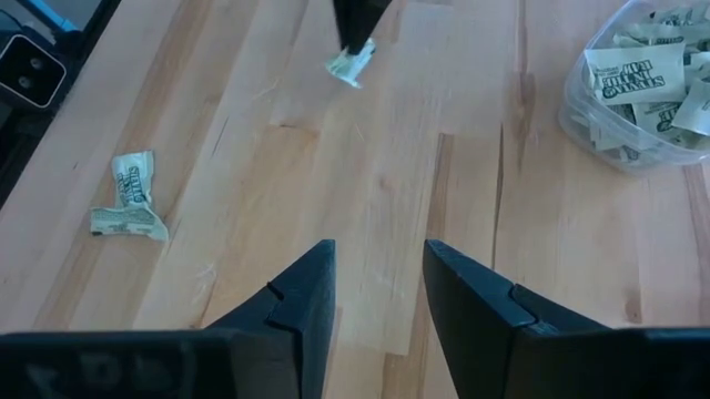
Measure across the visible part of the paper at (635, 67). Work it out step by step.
True size ~ 3.3 cm
Endpoints: (634, 47), (638, 102)
Size in the image = sqrt((638 - 634)**2 + (102 - 47)**2) = 55 px
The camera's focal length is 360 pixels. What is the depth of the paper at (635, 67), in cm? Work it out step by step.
Distance from the camera = focal length * true size / size in the image = 360 * 3.3 / 55 = 21.6 cm
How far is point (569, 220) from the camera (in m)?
0.23
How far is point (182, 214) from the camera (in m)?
0.26
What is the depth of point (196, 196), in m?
0.26
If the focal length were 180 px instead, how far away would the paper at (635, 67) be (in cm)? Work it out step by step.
Distance from the camera = focal length * true size / size in the image = 180 * 3.3 / 55 = 10.8 cm
